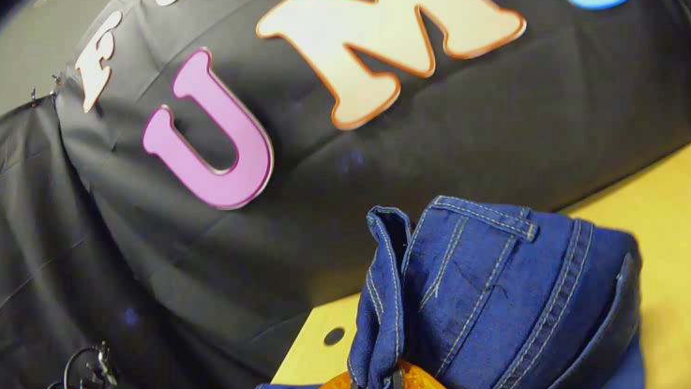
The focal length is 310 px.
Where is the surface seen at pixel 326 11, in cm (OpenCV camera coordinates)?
(-4.4, -39.8, 47.8)

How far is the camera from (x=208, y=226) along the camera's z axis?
27.07 inches

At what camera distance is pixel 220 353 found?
0.806 meters

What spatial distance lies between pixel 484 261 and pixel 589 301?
53 millimetres

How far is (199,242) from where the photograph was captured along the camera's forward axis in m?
0.712

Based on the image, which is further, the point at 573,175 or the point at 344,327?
the point at 344,327

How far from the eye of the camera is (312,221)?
62.6 centimetres

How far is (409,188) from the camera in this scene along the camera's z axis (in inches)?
21.34

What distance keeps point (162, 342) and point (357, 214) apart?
805 millimetres

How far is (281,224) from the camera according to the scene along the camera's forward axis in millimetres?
644

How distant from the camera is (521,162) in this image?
45.8 cm

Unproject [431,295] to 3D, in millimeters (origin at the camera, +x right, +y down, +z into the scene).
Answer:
(39, 52, 127)

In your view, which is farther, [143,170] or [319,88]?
[143,170]

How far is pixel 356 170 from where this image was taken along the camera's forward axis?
558 mm

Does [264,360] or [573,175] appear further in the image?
[264,360]

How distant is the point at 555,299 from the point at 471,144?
432 mm

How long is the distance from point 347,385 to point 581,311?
0.106 metres
